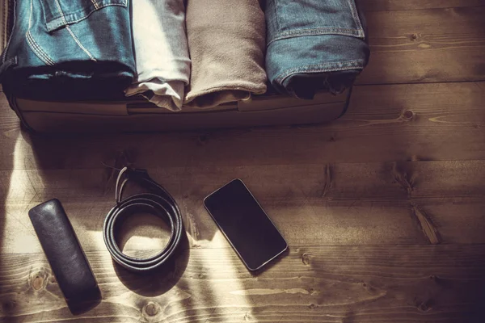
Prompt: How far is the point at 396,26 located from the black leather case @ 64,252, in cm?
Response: 66.9

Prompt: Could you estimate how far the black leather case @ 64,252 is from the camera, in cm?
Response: 100.1

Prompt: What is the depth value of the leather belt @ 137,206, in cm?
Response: 103.6

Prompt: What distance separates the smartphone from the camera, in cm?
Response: 104.1

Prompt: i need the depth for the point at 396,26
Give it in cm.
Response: 118.0

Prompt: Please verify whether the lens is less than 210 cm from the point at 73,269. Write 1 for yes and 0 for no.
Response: 1

